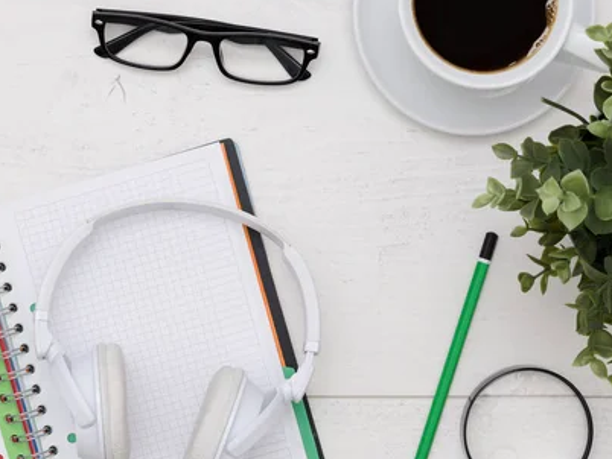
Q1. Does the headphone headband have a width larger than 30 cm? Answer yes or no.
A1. No

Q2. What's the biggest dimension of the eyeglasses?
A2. About 13.1 cm

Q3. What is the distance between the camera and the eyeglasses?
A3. About 85.8 cm

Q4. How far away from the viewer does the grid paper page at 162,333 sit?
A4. About 87.2 cm

